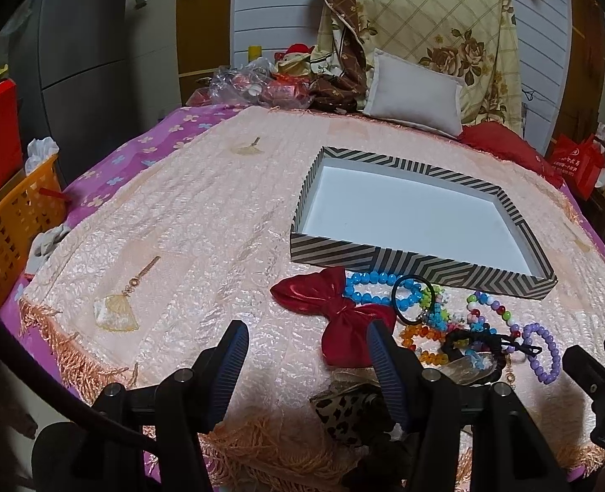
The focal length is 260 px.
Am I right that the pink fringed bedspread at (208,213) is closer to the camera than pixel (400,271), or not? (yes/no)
No.
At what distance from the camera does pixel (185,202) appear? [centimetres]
33.5 centimetres.
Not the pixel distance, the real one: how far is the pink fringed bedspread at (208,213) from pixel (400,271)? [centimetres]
24.1 centimetres.
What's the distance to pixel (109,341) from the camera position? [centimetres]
17.2 centimetres.
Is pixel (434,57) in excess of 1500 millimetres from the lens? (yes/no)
No.
